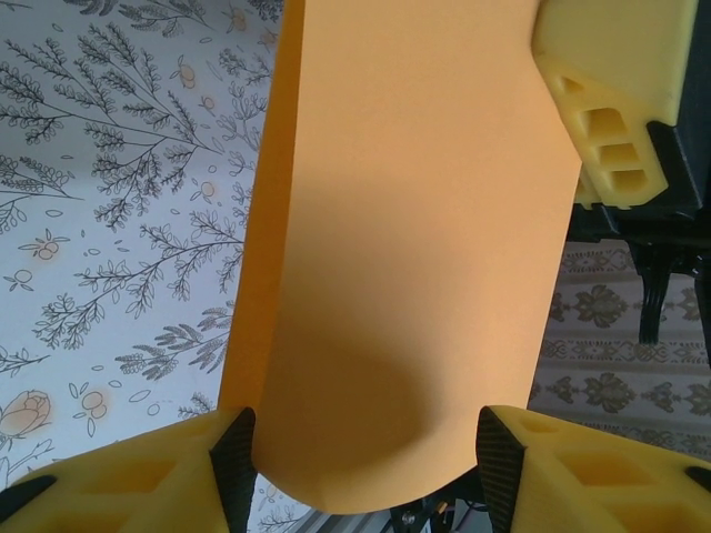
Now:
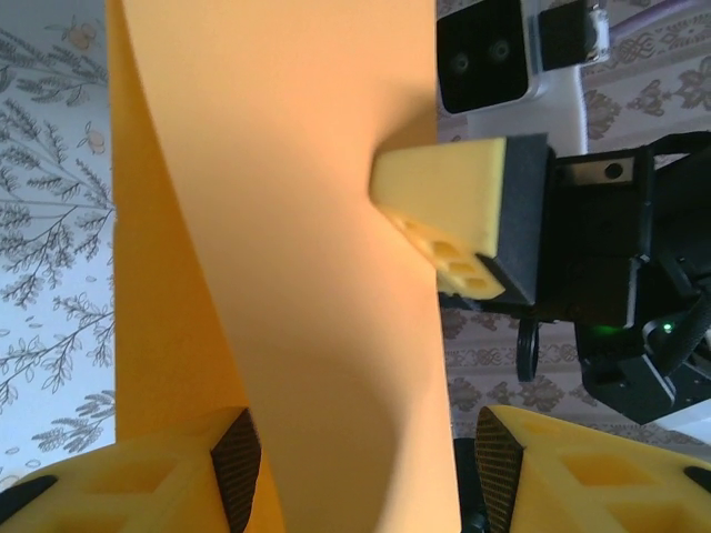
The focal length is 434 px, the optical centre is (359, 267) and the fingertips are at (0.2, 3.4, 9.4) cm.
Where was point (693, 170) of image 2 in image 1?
out of view
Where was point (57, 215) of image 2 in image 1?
[148, 144]
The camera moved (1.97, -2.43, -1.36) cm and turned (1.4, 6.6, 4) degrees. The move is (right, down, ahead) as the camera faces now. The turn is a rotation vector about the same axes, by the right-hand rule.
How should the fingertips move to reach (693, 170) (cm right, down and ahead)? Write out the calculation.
Match in image 1: out of view, so can't triangulate
Depth ≈ 19.2 cm
Right of the camera ≈ 15.0 cm
Down from the camera ≈ -4.3 cm
From the fingertips = (right, down, depth) − fingertips = (15.0, -4.3, 19.2) − (0.2, 3.4, 9.4) = (14.8, -7.7, 9.8) cm
Between the fingers? no
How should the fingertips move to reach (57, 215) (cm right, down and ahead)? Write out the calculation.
Match in image 1: (148, 144)
Lens distortion: small
Without the rotation = (148, 144) rotated by (-1.4, -6.6, -4) degrees = (75, 165)
Shift in y = 165 − 215 = -50 px
Pixels from centre = 165 − 267 = -102 px
Depth = (focal length × move down − pixels from centre × move ahead) ÷ shift = (434 × (-2.43) − (-102) × (-1.36)) ÷ (-50) = (-1054.62 − 138.72) ÷ (-50) = -1193.34 ÷ (-50) = 23.9 cm
Right of the camera ≈ -16.9 cm
Down from the camera ≈ -2.8 cm
From the fingertips = (right, down, depth) − fingertips = (-16.9, -2.8, 23.9) − (0.2, 3.4, 9.4) = (-17.1, -6.2, 14.5) cm
Between the fingers? no
